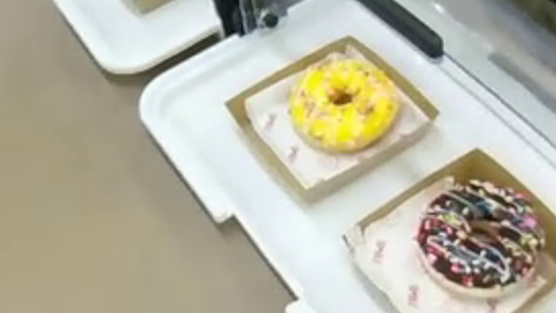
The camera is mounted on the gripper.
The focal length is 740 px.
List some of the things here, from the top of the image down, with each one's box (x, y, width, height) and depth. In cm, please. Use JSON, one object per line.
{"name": "cardboard box", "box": [227, 37, 210, 166], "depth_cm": 62.5}
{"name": "yellow donut", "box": [290, 59, 111, 94], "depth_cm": 65.7}
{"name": "chocolate donut", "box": [417, 180, 129, 119], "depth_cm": 51.3}

